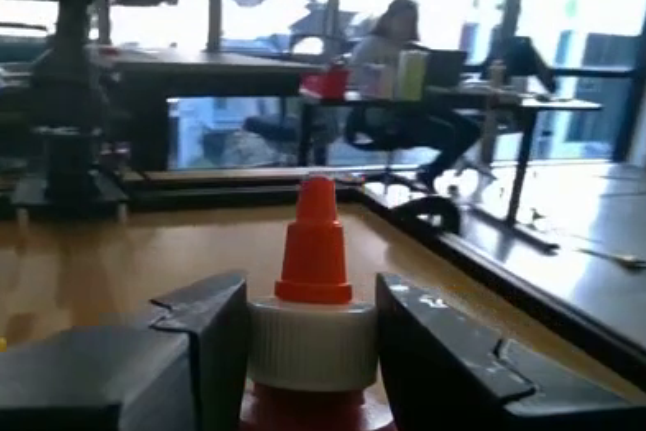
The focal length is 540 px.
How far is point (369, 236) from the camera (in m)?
0.616
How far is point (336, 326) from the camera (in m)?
0.095
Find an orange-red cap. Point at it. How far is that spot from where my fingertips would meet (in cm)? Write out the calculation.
Where the fingertips would meet: at (318, 293), depth ≈ 10.9 cm
Orange-red cap: at (313, 282), depth ≈ 10.1 cm
Forward = object depth - fingertip depth = 10.1 - 10.9 = -0.8 cm
Right of the fingertips ≈ -0.2 cm
Down from the fingertips ≈ -0.3 cm
Distance = √(forward² + right² + down²) = √((-0.8)² + (-0.2)² + (-0.3)²) = 0.9 cm
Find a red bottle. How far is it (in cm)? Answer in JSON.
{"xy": [316, 425], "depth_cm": 9.3}
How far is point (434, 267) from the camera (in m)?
0.540
